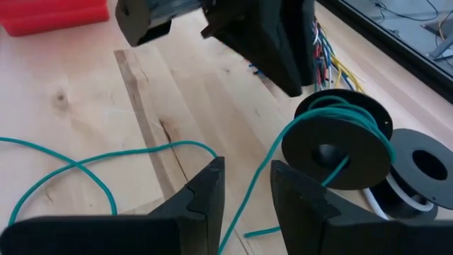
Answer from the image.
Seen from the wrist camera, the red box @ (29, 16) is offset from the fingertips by 0.196 meters to the left.
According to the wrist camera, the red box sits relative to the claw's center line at 0.079 meters up.
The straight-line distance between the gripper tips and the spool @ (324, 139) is 0.061 meters.
